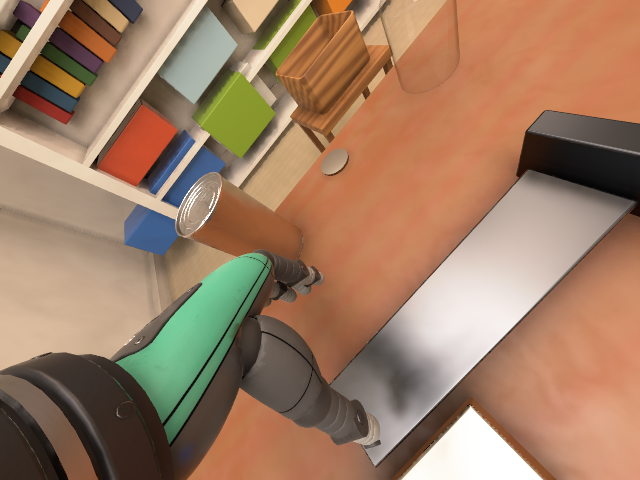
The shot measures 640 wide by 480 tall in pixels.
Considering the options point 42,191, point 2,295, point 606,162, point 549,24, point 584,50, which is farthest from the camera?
point 42,191

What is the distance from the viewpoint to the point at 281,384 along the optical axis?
3.53 inches

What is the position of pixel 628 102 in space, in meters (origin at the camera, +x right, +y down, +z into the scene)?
(0.240, -0.107, 0.178)

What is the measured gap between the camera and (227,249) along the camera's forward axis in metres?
0.241

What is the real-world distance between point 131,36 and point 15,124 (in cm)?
79.9

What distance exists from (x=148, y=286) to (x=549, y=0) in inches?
100.93

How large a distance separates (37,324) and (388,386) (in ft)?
6.398

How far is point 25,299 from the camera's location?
130.0 centimetres

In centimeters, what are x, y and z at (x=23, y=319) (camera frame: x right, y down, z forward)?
(-158.4, 42.5, 122.1)

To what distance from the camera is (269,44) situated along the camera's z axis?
1563 millimetres

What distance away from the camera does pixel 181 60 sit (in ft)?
4.515

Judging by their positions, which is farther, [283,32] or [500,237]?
[283,32]

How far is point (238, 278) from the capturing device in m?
0.105

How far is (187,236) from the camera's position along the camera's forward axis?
8.32 inches

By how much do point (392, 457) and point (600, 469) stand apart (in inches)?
4.63

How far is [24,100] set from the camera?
3.999 feet

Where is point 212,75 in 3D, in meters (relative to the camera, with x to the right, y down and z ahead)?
(-0.703, -1.075, 1.494)

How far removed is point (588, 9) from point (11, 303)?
2.258 m

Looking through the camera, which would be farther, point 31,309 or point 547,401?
point 31,309

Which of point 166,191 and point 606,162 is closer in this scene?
point 606,162

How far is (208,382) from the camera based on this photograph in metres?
0.067

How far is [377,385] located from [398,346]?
3.4cm

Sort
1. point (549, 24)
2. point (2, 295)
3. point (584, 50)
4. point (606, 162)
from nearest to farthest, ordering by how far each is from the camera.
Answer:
point (606, 162) < point (584, 50) < point (549, 24) < point (2, 295)
